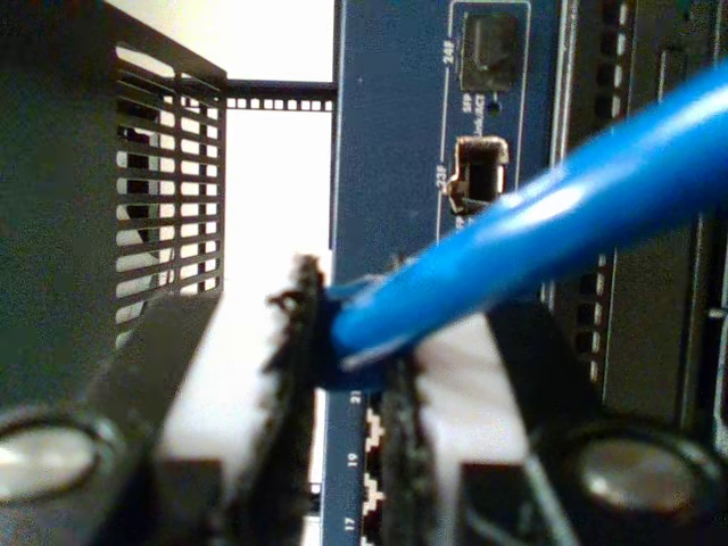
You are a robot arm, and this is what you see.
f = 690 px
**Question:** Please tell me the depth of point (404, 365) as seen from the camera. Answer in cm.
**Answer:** 7.8 cm.

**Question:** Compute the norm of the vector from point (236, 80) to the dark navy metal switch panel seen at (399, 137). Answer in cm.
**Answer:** 65.8 cm.

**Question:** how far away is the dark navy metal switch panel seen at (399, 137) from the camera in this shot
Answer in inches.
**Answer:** 5.8 in.

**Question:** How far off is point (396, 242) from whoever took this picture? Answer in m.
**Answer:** 0.149 m.

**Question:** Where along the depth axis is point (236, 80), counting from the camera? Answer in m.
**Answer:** 0.761 m.

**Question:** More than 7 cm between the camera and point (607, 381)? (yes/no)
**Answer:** Yes.

